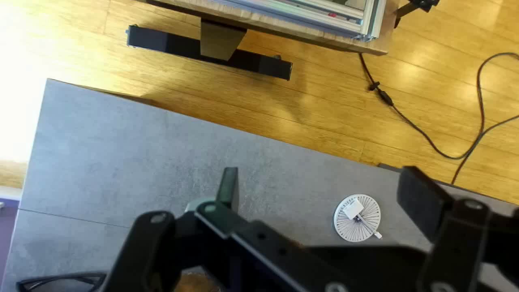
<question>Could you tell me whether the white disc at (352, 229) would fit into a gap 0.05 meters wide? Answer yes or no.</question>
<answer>no</answer>
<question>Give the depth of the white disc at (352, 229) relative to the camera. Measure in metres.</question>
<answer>0.625 meters</answer>
